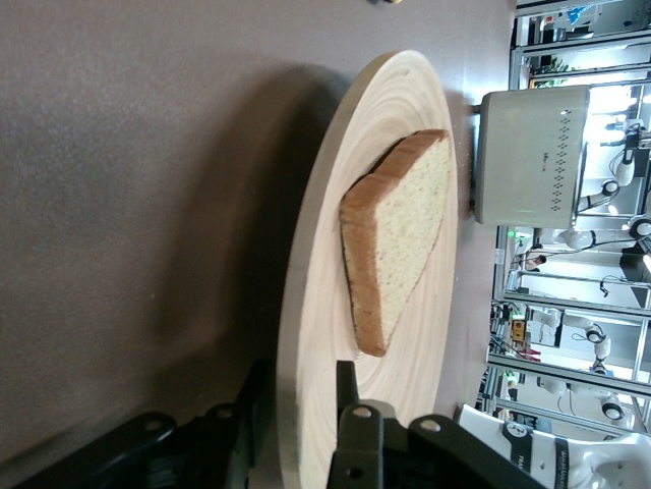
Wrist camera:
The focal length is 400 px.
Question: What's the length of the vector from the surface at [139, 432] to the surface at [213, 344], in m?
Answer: 0.054

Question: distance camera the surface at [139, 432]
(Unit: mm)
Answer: 107

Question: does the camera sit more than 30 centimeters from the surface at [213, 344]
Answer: No.

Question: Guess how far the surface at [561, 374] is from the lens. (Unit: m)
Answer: 1.346

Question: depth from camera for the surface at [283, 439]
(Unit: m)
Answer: 0.131

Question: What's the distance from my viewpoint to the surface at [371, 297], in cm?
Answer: 23.0

